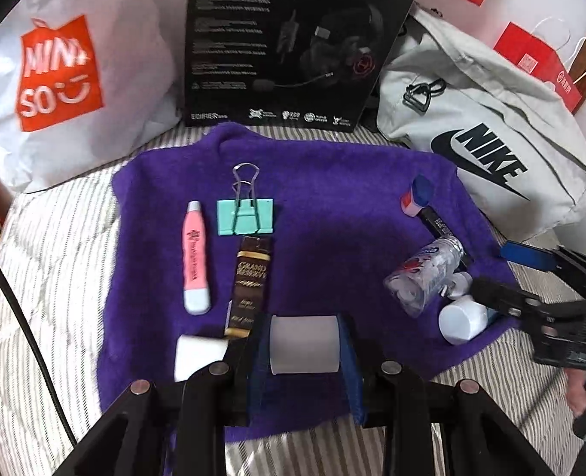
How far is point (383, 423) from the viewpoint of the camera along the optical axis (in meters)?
0.06

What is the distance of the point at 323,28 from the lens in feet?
0.63

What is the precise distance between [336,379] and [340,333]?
77 mm

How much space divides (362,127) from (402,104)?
2.97 inches

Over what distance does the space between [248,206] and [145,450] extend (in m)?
0.17

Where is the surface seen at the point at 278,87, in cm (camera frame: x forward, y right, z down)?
(24.7, -1.7, -16.0)

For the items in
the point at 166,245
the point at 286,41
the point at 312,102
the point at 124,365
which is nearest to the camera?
the point at 124,365

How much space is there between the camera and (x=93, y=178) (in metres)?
0.21

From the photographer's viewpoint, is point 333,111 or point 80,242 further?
point 333,111

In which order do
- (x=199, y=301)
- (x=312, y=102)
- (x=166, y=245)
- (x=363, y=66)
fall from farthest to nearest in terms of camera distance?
(x=312, y=102)
(x=363, y=66)
(x=166, y=245)
(x=199, y=301)

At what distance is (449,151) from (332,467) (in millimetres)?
335

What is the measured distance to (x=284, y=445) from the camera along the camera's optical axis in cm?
13.0

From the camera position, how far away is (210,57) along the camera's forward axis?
200 millimetres

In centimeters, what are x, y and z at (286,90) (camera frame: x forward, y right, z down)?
(25.3, -0.8, -15.8)

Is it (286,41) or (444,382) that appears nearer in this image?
(444,382)

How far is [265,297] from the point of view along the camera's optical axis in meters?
0.18

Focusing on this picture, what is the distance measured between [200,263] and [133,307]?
0.06 m

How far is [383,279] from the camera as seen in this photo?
8.07 inches

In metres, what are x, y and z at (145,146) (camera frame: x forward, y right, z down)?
(0.240, -0.159, -0.100)

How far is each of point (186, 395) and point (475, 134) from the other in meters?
0.34

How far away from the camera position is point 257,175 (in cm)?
22.3

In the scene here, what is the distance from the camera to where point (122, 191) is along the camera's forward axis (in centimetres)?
17.0

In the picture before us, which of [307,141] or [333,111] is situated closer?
[307,141]
